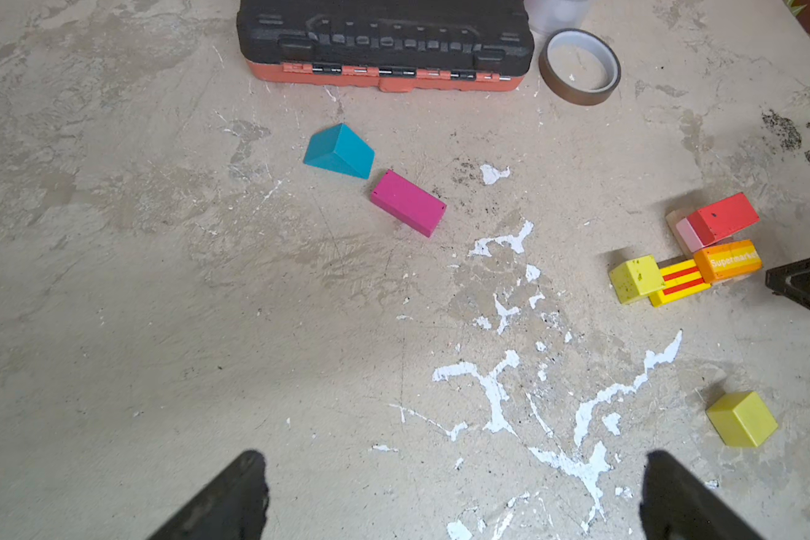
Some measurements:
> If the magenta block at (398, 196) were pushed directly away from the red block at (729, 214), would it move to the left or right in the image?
left
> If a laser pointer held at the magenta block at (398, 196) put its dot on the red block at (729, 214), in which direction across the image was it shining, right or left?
right
